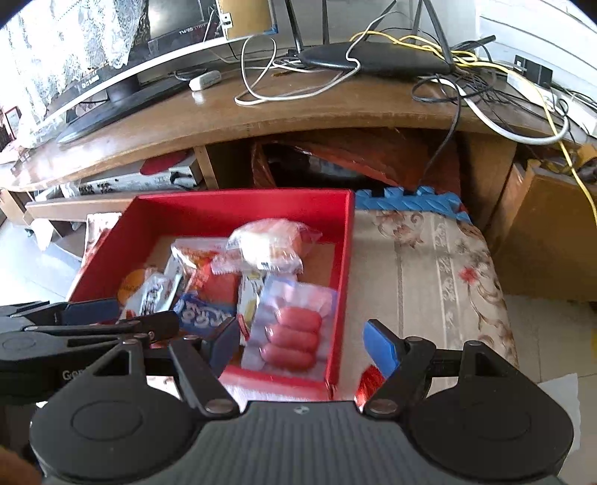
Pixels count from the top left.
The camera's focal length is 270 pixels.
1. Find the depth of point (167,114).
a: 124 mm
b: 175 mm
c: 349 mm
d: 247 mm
c
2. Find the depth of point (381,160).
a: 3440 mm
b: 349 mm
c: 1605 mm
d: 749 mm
b
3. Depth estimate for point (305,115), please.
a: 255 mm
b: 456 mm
a
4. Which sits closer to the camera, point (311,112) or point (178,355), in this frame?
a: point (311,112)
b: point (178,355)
b
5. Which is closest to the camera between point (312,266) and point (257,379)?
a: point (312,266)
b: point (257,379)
b
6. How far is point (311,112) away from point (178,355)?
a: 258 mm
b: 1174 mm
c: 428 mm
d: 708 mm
a
